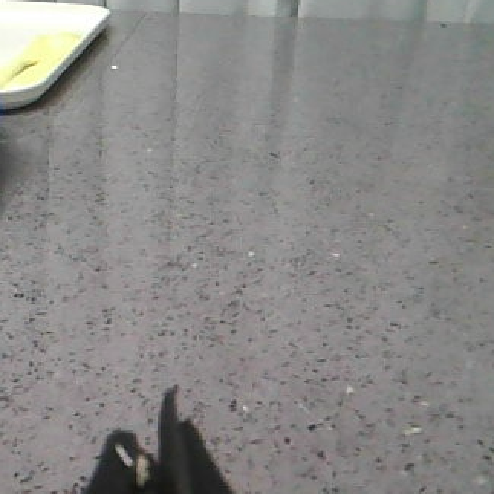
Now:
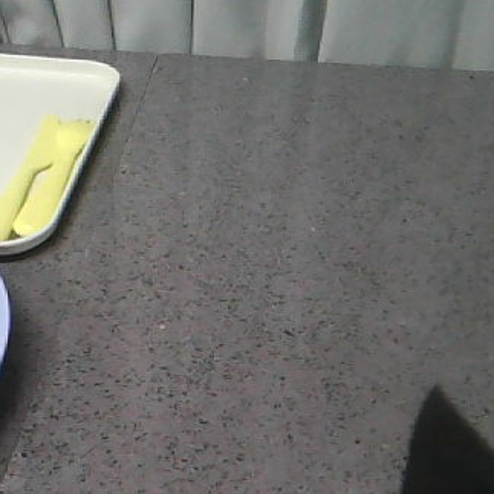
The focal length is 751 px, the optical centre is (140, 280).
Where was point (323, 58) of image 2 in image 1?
[302, 15]
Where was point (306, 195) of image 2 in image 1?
[289, 82]
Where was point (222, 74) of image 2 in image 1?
[207, 21]
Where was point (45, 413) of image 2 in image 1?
[31, 196]
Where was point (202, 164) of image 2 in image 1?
[189, 66]
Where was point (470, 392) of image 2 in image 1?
[453, 185]
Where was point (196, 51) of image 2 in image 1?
[182, 8]
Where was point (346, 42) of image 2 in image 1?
[324, 0]
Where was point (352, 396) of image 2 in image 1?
[337, 188]
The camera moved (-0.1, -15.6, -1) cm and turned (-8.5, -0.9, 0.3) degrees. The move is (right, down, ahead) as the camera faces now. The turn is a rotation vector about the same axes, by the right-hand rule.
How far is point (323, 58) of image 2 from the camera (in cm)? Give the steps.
In image 1: (302, 15)
Lens distortion: small
Corrected for the turn = (302, 15) rotated by (8.5, 0.9, -0.3) degrees = (324, -120)
Shift in y = -120 - 58 = -178 px
Pixels from centre = -120 - 280 = -400 px
Depth = (focal length * move down - pixels from centre * move ahead) / shift = (751 * (-15.6) - (-400) * (-1)) / (-178) = (-11715.6 - 400) / (-178) = -12115.6 / (-178) = 68.1 cm
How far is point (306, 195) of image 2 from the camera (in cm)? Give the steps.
In image 1: (289, 82)
Lens distortion: small
Corrected for the turn = (289, 82) rotated by (8.5, 0.9, -0.3) degrees = (308, -45)
Shift in y = -45 - 195 = -240 px
Pixels from centre = -45 - 280 = -325 px
Depth = (focal length * move down - pixels from centre * move ahead) / shift = (751 * (-15.6) - (-325) * (-1)) / (-240) = (-11715.6 - 325) / (-240) = -12040.6 / (-240) = 50.2 cm
